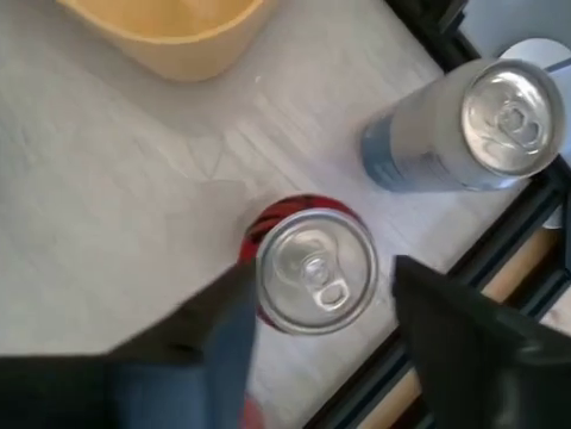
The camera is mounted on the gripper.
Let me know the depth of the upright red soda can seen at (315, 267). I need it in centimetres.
I'd estimate 14.4 centimetres.
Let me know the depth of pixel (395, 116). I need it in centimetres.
I'd estimate 23.0 centimetres.
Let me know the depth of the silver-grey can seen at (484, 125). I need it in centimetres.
I'd estimate 17.5 centimetres.
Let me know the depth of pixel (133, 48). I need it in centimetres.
I'd estimate 17.7 centimetres.
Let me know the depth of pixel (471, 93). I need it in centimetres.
I'd estimate 17.6 centimetres.
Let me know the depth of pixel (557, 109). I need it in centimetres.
I'd estimate 18.1 centimetres.
